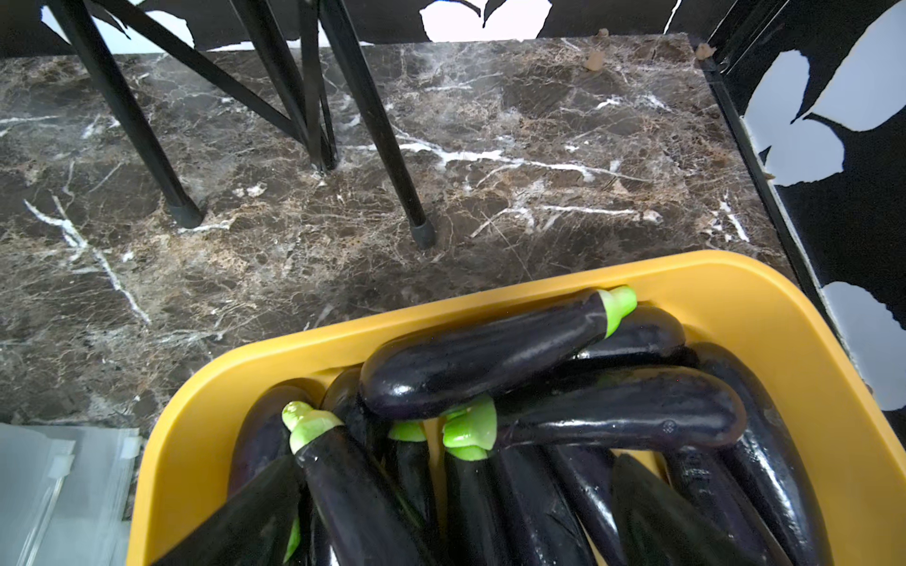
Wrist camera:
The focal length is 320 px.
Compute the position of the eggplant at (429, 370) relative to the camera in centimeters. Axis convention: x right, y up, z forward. [-1.0, -3.9, 16.6]
